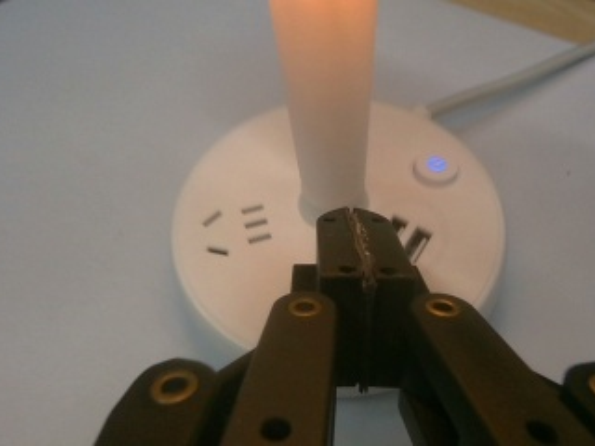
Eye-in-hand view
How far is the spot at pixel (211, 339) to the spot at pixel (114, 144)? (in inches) That's roughly 5.3 inches.
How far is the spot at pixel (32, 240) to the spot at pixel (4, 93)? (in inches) That's roughly 4.8 inches.
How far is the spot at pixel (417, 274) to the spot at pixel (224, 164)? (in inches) That's roughly 3.9 inches.
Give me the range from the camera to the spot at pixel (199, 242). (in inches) Roughly 5.4 inches.
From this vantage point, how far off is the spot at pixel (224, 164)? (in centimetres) 15.7 centimetres from the camera.
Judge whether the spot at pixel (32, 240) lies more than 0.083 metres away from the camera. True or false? true
